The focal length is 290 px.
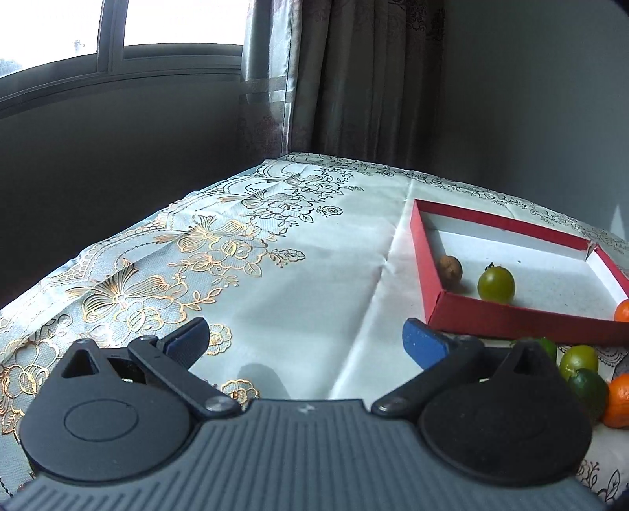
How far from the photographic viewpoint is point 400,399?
0.203ft

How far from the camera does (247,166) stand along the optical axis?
2.492 feet

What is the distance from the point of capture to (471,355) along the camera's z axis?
80 millimetres

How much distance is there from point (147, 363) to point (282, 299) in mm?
144

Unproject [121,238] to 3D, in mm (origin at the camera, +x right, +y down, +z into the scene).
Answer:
(-206, -12, 281)

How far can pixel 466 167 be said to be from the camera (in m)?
1.128

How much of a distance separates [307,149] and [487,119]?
0.866 meters

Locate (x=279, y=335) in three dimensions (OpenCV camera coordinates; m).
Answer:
(-0.018, 0.056, 0.184)

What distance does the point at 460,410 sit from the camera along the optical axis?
0.170ft

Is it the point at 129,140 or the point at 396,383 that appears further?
the point at 129,140

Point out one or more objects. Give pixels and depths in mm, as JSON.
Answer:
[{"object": "small brown fruit", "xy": [450, 268], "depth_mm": 224}, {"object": "green fruit", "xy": [496, 284], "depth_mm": 200}, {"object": "white floor", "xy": [550, 278], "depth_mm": 254}]

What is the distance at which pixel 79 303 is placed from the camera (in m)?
0.176

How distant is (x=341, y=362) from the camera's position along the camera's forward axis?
0.168 metres

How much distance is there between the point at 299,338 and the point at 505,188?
1.242 m

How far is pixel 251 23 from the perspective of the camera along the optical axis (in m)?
0.593

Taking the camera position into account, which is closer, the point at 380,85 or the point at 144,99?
the point at 144,99

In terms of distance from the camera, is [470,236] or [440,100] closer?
[470,236]

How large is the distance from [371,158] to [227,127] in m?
0.464
